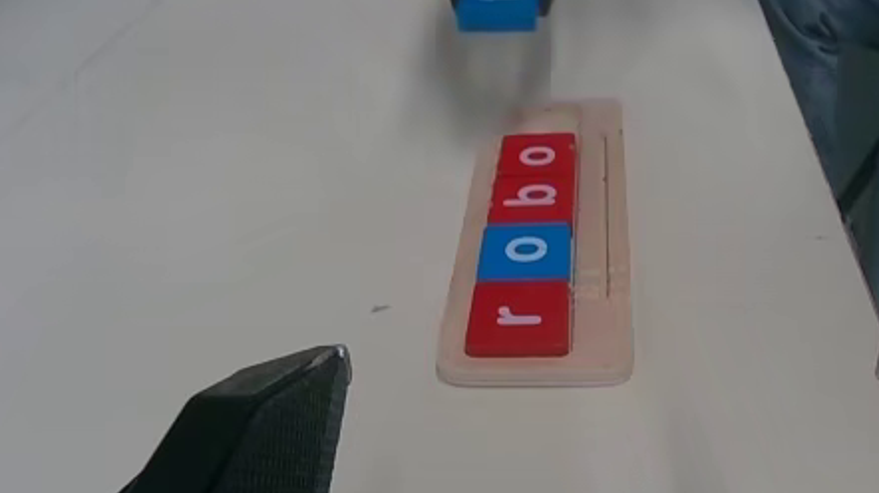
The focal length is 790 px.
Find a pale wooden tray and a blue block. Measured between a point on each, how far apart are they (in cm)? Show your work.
Pale wooden tray: pixel (601, 358), depth ≈ 22.6 cm
Blue block: pixel (518, 253), depth ≈ 26.1 cm
Difference in the image plane ≈ 4.1 cm
Depth difference = 26.1 - 22.6 = 3.5 cm
Distance = √(difference in the image plane² + depth difference²) = √(4.1² + 3.5²) = 5.4 cm
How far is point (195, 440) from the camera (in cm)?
7.0
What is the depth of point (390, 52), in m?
0.40
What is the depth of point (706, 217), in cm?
27.7
